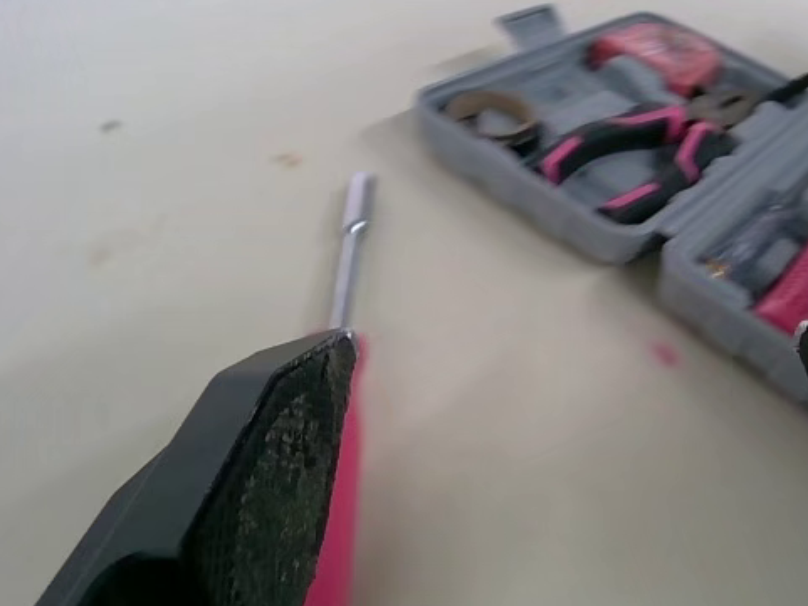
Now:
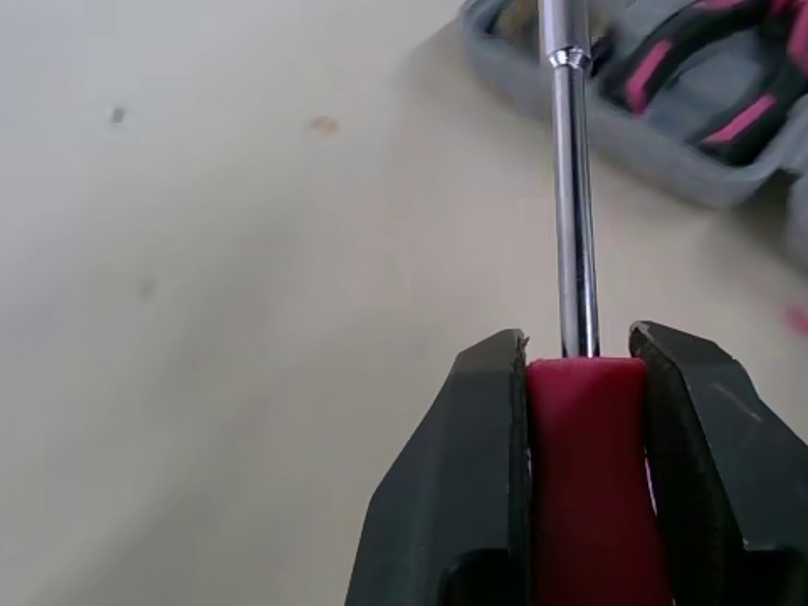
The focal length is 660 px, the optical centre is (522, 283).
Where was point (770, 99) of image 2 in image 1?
[656, 185]
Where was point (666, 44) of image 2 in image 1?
[579, 139]
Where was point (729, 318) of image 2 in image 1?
[606, 343]
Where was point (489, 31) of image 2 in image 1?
[440, 109]
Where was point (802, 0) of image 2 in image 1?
[689, 129]
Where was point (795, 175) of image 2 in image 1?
[668, 237]
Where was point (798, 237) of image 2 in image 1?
[667, 281]
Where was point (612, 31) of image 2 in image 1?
[538, 127]
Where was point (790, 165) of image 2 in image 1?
[665, 230]
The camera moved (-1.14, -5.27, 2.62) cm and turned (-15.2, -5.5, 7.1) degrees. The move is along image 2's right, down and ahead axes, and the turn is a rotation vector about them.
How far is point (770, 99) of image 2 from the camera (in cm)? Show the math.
Match in image 1: (656, 185)
Lens distortion: small
Without the rotation = (656, 185) rotated by (15.2, 5.5, -7.1) degrees = (712, -33)
Shift in y = -33 − 99 = -132 px
Pixels from centre = -33 − 283 = -316 px
Depth = (focal length × move down − pixels from centre × move ahead) ÷ shift = (660 × (-5.27) − (-316) × 2.62) ÷ (-132) = (-3478.2 − (-827.92)) ÷ (-132) = -2650.28 ÷ (-132) = 20.1 cm
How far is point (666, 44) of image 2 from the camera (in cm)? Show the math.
Match in image 1: (579, 139)
Lens distortion: small
Without the rotation = (579, 139) rotated by (15.2, 5.5, -7.1) degrees = (621, -75)
Shift in y = -75 − 44 = -119 px
Pixels from centre = -75 − 283 = -358 px
Depth = (focal length × move down − pixels from centre × move ahead) ÷ shift = (660 × (-5.27) − (-358) × 2.62) ÷ (-119) = (-3478.2 − (-937.96)) ÷ (-119) = -2540.24 ÷ (-119) = 21.3 cm
